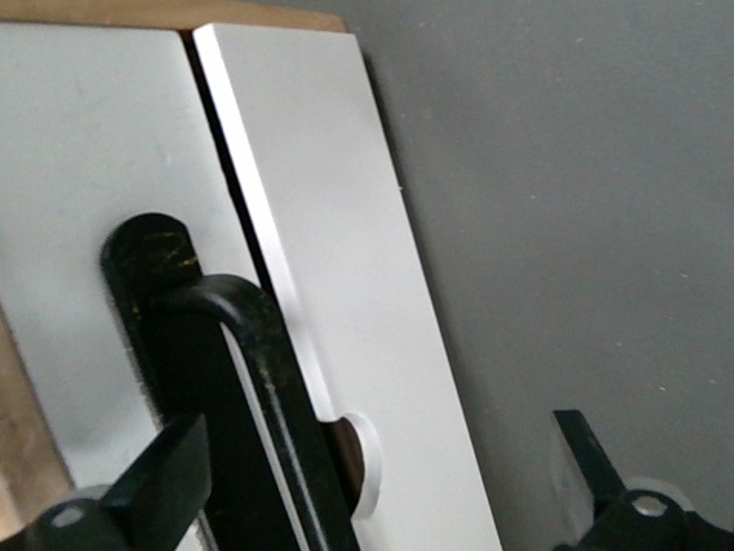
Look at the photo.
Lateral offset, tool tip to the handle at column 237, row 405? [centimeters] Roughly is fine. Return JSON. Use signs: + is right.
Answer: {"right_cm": -4}
